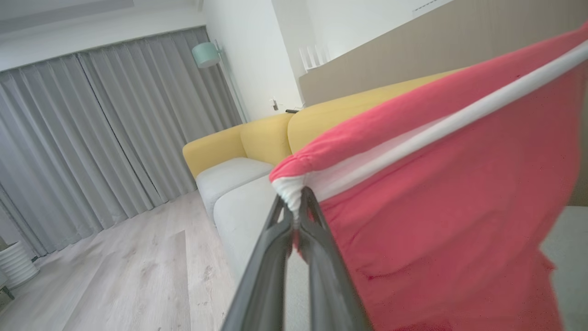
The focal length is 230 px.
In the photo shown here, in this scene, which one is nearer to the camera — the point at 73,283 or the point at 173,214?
the point at 73,283

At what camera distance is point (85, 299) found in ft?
4.479

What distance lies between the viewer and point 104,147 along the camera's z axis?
8.755 ft

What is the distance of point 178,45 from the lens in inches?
114.67

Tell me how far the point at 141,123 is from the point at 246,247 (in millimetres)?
2900

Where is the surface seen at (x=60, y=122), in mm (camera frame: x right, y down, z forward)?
(-2697, -615, 2456)

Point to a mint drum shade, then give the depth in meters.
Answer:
[205,54], 2.549 meters

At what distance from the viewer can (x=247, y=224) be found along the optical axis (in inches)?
34.18

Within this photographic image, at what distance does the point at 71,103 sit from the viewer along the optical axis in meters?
2.476

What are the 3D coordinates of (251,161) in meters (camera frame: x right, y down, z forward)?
(-0.386, -0.129, 2.037)

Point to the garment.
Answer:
(437, 230)

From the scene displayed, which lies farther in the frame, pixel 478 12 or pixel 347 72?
pixel 347 72

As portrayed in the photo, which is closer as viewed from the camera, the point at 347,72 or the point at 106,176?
the point at 347,72

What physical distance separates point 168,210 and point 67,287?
117.1cm

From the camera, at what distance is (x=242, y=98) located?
2888 mm

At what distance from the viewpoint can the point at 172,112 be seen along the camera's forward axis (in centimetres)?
296.8

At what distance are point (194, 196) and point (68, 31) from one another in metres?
2.334

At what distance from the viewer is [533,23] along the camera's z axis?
56.4 cm

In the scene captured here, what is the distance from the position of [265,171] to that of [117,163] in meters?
2.331
